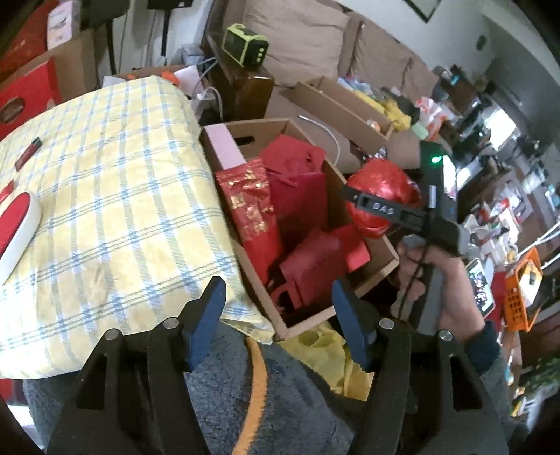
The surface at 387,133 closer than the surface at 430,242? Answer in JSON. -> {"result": false}
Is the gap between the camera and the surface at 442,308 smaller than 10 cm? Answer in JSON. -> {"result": false}
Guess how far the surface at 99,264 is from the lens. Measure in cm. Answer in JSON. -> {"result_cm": 12.6}
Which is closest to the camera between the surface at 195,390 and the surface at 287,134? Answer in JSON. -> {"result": "surface at 195,390"}
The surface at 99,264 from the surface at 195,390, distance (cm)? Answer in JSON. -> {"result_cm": 13.0}
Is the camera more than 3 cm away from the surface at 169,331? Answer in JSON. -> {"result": true}
